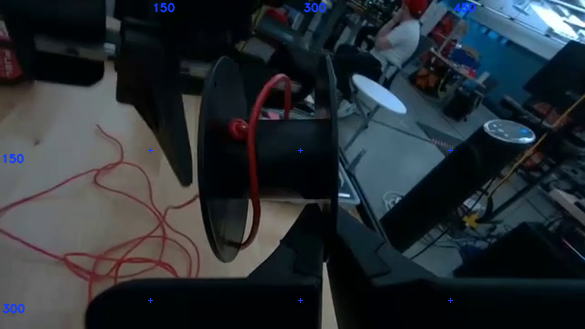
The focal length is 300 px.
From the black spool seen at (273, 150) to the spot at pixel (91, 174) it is 33.3 cm.
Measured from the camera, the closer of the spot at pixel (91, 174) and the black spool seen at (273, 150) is the black spool seen at (273, 150).
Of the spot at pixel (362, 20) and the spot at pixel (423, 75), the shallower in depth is the spot at pixel (362, 20).
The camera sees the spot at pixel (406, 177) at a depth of 272.3 cm.
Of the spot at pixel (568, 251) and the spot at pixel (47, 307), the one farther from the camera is the spot at pixel (568, 251).
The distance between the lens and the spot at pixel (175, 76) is 17.8 cm.
